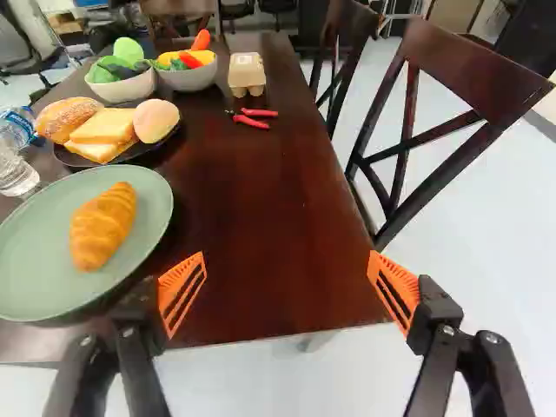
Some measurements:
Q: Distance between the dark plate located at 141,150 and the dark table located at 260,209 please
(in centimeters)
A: The distance is about 27.3cm.
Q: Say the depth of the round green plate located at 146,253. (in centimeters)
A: The round green plate located at 146,253 sits about 25.5cm away.
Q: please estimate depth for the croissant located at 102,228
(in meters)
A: Approximately 0.256m.
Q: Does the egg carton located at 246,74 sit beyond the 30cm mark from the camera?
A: yep
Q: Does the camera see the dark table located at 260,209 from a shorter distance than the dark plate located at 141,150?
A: yep
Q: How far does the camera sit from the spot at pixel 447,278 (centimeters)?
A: 97.1cm.
